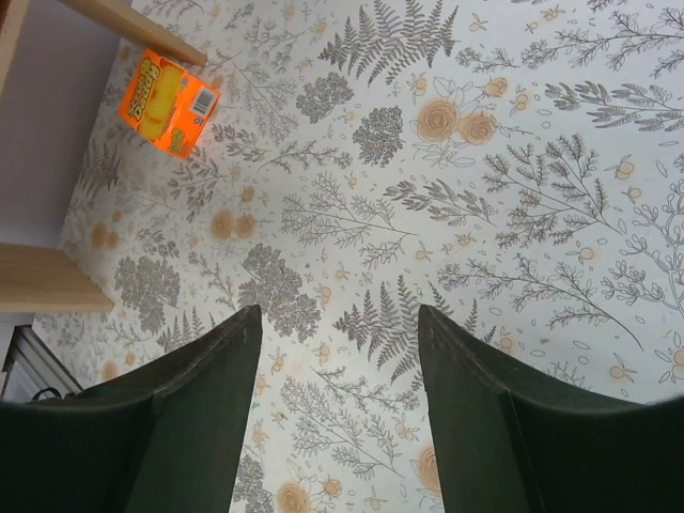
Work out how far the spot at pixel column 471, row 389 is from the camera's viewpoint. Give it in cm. Approximately 8.6 cm
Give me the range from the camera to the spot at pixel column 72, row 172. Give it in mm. Approximately 728 mm
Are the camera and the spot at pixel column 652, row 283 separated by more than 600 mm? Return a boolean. False
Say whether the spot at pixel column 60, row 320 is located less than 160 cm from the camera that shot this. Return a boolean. True
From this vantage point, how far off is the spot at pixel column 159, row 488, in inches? Approximately 2.7 in
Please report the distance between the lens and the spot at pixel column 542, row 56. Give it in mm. Approximately 351 mm
